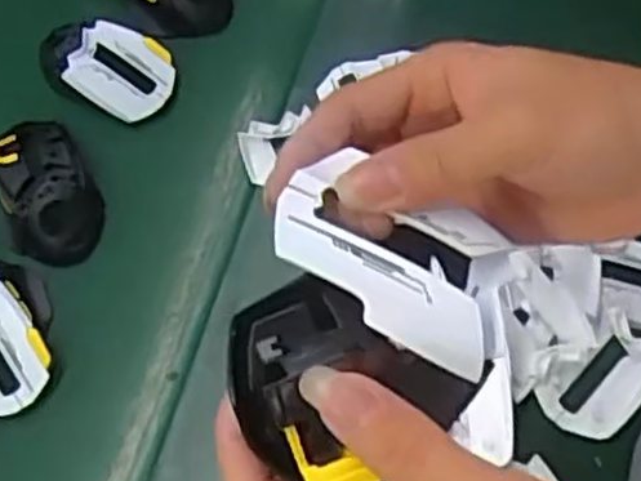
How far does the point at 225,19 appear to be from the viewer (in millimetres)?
724

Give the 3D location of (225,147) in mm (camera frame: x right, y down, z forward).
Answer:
(-69, -67, 662)

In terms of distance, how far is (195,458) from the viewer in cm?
56.7

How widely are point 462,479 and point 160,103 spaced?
0.480 m

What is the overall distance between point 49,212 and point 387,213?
0.394 m

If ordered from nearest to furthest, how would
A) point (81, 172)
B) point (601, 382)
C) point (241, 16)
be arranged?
point (601, 382), point (81, 172), point (241, 16)

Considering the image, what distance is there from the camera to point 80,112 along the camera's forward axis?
68.0cm

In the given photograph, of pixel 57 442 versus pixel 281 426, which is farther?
pixel 57 442

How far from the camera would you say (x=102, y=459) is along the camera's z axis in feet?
1.987

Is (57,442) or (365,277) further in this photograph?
(57,442)

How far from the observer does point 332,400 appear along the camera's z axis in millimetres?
272

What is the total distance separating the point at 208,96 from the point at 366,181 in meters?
0.425

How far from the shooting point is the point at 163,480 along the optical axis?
1.870 feet

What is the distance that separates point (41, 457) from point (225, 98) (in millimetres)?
284

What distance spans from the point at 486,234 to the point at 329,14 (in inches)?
18.68

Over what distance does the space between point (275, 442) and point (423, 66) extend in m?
0.139

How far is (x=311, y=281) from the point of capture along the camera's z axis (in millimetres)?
285

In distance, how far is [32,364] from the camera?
0.598m

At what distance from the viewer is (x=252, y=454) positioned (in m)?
0.282

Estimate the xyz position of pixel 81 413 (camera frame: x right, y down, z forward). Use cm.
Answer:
(-15.6, 11.2, 60.9)

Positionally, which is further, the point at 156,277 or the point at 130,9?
the point at 130,9

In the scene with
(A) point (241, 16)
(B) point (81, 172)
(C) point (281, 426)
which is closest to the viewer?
(C) point (281, 426)

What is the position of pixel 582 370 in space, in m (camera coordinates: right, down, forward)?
(0.162, 0.080, 0.591)
